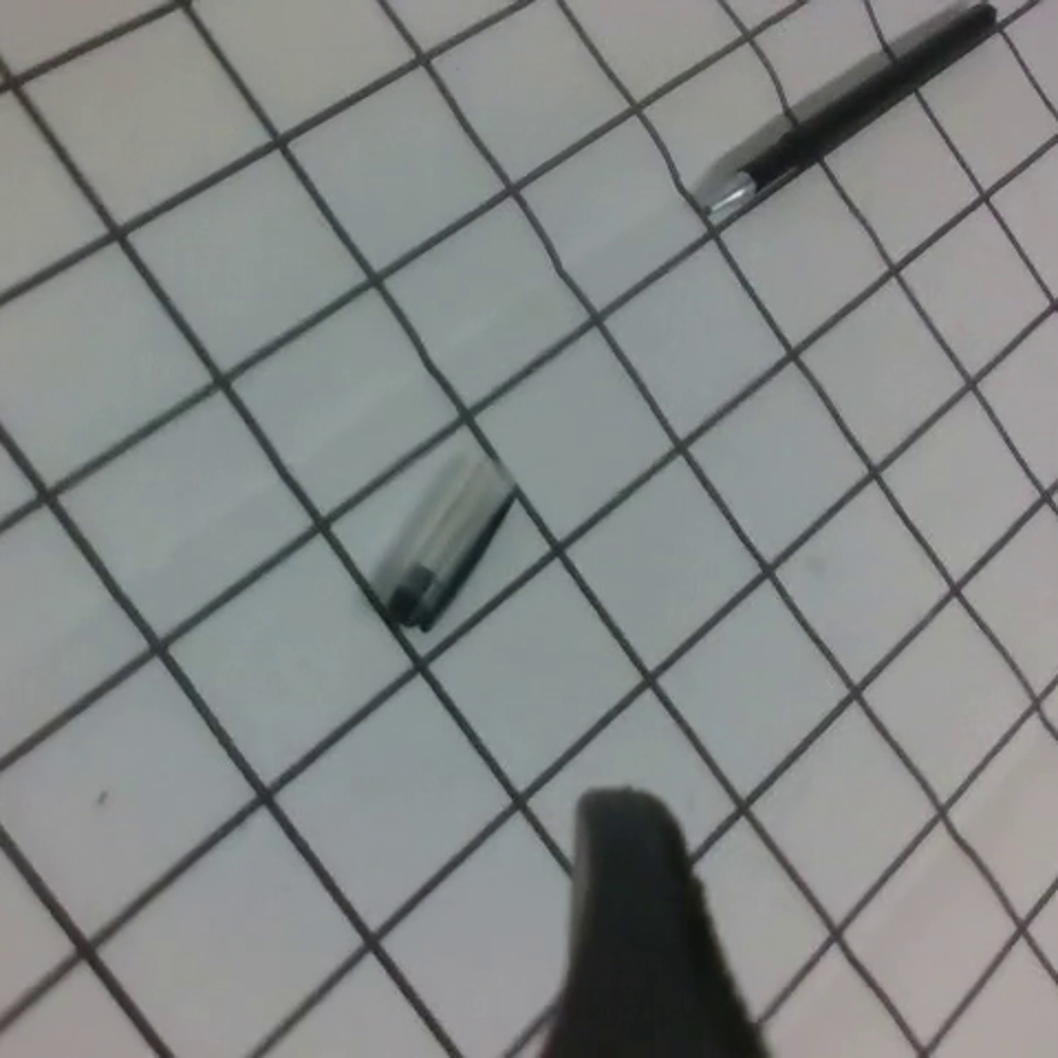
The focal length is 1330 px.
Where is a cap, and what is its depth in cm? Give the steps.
Pixel: (446, 552)
Opposite edges: (408, 514), (478, 561)
Span in pixels = sqrt((478 - 408)^2 + (561 - 514)^2) = 84 px
Actual span ≈ 2.3 cm
Depth = focal length * actual span / span in pixels = 1330 * 2.3 / 84 = 36.4 cm
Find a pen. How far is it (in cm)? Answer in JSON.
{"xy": [849, 104], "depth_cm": 44.3}
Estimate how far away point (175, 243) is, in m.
0.353
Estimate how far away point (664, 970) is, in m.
0.079
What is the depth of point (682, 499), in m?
0.397
